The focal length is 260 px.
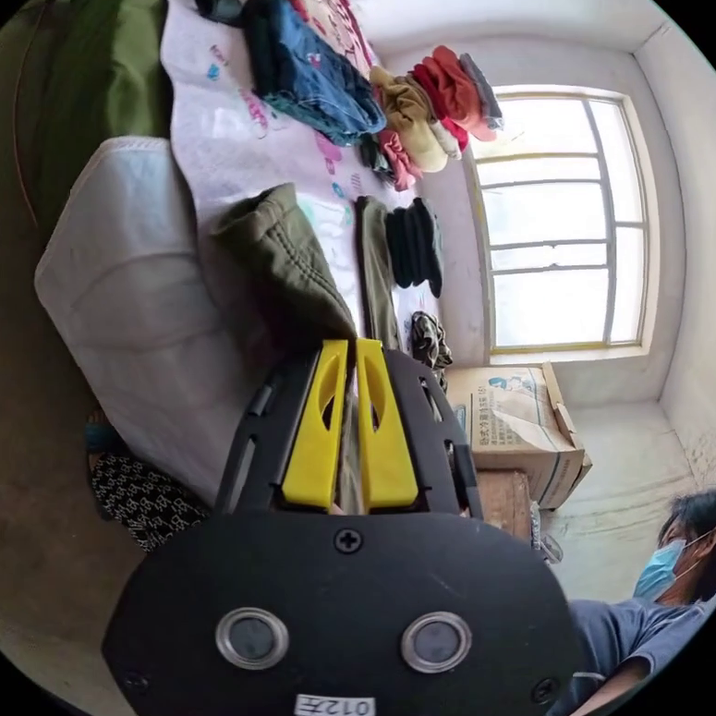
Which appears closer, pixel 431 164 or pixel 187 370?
pixel 187 370

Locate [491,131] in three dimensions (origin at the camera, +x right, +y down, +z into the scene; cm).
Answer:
(51.7, -83.1, 67.0)

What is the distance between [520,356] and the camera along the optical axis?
8.716ft

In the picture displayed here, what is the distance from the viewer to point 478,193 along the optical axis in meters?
2.042

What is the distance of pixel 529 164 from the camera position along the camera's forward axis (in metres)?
1.837

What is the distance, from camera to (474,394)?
2122 millimetres

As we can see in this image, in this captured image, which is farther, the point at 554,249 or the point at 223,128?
the point at 554,249

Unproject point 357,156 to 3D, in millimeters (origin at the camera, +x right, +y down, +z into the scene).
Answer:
(6, -659, 701)

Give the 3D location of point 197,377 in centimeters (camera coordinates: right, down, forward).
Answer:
(-16.6, 2.2, 23.8)

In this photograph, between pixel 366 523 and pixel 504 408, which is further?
pixel 504 408

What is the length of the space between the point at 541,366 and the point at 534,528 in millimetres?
1770

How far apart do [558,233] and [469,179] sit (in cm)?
110.8

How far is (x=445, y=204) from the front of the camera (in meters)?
2.082

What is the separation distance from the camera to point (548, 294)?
7.752 ft

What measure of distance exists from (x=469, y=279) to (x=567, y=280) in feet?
3.916

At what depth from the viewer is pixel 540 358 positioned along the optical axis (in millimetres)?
2523

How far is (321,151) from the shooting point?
489 millimetres

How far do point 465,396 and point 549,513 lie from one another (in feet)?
4.259

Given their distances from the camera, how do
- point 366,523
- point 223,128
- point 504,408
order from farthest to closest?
point 504,408 > point 223,128 > point 366,523

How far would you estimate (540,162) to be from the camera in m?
1.782

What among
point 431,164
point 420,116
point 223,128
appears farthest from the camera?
point 431,164

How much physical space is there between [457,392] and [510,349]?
3.618 ft

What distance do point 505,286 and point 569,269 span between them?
30.54 inches
